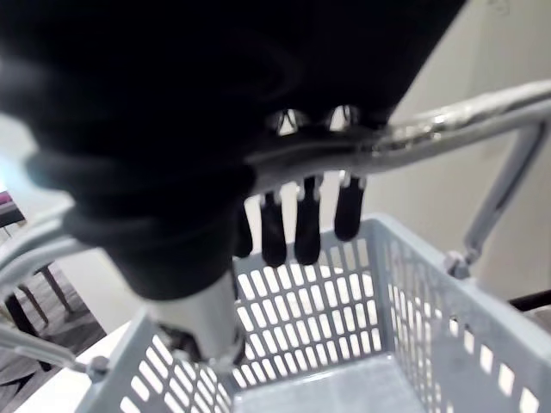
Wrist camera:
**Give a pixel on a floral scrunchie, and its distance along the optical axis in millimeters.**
floral scrunchie not visible

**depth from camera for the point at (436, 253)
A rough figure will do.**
about 193mm

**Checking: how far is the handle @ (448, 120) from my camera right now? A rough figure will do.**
about 73mm

